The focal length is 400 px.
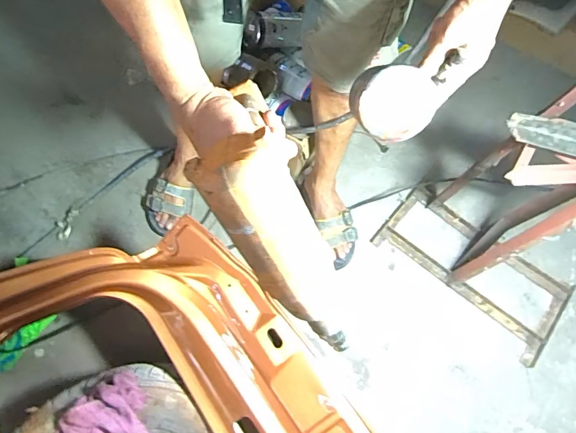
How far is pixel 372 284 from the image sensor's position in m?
1.05

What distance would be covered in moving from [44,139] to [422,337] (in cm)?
115.5

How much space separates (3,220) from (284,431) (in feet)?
2.84

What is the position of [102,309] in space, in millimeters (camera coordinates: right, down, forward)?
(-453, 227, 949)

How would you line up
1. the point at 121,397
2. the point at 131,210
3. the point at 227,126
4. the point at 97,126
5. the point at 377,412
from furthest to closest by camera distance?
the point at 97,126 > the point at 131,210 > the point at 377,412 > the point at 121,397 > the point at 227,126

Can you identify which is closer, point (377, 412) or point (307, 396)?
point (307, 396)

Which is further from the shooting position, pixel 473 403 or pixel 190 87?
pixel 473 403

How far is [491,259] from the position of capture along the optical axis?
92.1 cm

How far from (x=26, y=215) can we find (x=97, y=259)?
17.42 inches

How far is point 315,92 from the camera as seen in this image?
79.9 centimetres

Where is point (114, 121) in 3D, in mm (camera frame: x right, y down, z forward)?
(-517, -283, 1152)

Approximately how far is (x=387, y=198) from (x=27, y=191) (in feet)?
3.21

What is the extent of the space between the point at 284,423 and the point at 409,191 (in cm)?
69.9

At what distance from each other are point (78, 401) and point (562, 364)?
1072 mm

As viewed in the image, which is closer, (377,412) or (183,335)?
(183,335)

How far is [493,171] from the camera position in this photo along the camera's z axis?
0.99 m

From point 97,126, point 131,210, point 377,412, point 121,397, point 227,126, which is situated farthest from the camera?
point 97,126

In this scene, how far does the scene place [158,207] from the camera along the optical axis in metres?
1.00

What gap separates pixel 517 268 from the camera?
1.09 metres

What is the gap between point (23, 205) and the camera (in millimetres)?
1014

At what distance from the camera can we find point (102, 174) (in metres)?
1.06

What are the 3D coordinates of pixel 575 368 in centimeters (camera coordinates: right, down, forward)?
(67.7, 36.1, 101.7)

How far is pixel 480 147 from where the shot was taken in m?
1.27
